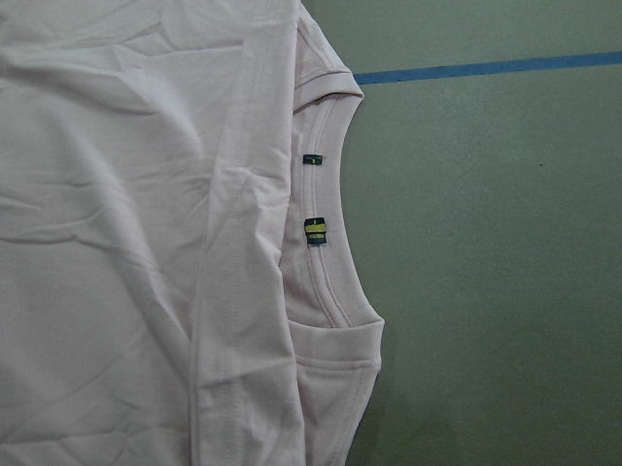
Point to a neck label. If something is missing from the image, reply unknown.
<315, 230>
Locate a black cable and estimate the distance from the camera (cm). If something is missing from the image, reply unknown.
unknown
